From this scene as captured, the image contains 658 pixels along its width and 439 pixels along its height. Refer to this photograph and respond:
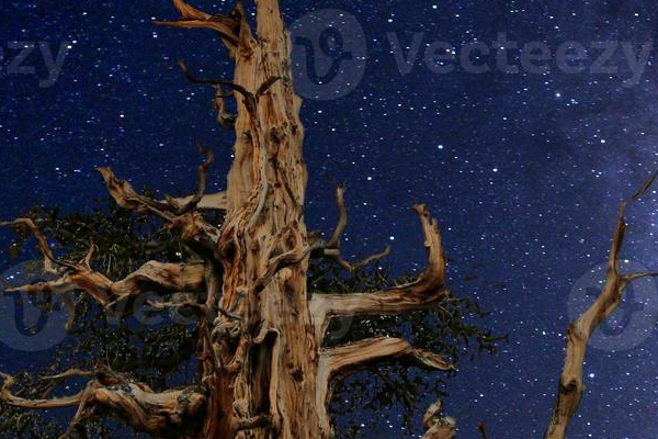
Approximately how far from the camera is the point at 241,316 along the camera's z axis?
38.8 feet

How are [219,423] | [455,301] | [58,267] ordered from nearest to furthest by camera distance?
[219,423] < [58,267] < [455,301]

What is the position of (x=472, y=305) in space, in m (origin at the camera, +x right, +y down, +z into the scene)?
(2.23, 1.35, 16.04)

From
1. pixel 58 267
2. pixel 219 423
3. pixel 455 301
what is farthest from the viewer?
pixel 455 301

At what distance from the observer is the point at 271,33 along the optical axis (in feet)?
45.6

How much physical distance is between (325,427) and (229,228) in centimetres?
264

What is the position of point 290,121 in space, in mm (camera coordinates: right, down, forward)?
(-483, -1225, 13537)

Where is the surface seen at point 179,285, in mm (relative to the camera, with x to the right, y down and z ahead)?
(-1834, 834, 12920)

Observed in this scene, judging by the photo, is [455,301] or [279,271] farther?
[455,301]

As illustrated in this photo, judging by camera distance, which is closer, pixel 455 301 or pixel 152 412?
pixel 152 412

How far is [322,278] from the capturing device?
633 inches

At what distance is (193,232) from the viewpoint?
12.5 metres

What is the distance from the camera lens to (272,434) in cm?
1161

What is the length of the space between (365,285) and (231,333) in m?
4.60

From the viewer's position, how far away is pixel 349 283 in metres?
15.9

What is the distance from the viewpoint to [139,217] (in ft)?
49.8

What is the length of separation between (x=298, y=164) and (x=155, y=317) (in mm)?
3154

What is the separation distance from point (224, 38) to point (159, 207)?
8.33 feet

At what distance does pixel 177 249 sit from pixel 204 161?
194 cm

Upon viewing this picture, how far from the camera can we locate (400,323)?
15914 millimetres

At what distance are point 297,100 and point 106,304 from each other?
3.63 meters

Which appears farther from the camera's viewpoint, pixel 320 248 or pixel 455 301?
pixel 455 301

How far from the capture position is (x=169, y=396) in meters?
11.5
